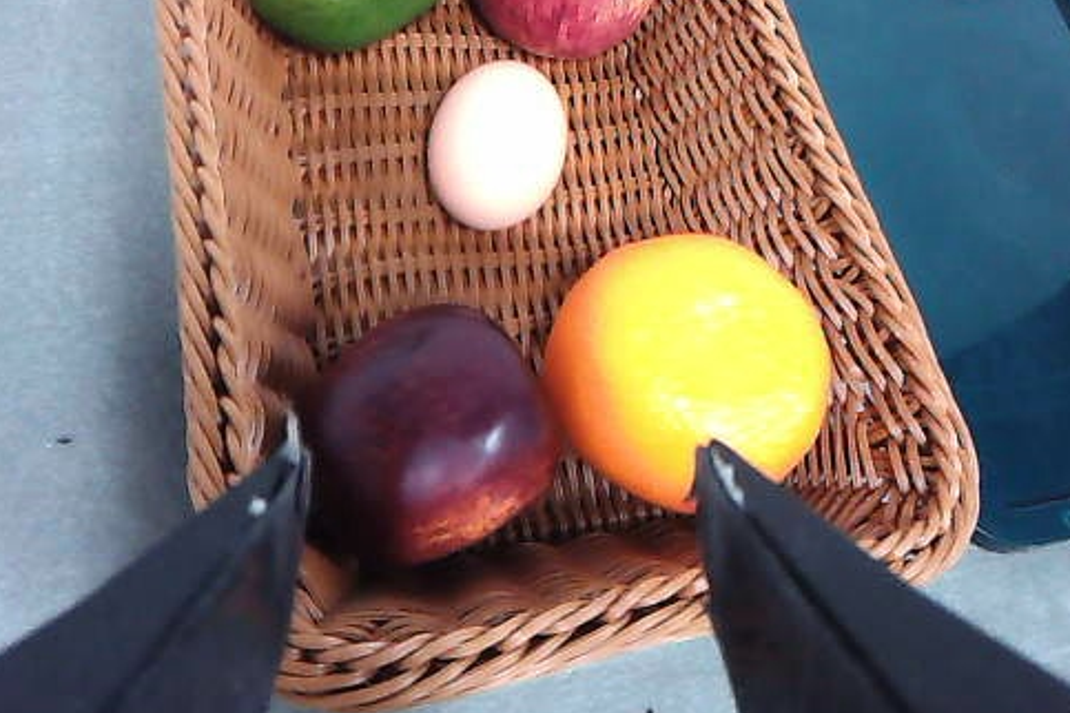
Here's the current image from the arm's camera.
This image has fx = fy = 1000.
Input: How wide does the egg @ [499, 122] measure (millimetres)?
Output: Somewhere near 43 millimetres.
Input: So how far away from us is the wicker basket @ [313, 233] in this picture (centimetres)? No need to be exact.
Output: 32 centimetres from the camera.
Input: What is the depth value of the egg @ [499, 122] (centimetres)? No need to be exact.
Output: 31 centimetres from the camera.
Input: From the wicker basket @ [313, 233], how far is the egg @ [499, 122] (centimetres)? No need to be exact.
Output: ~7 centimetres
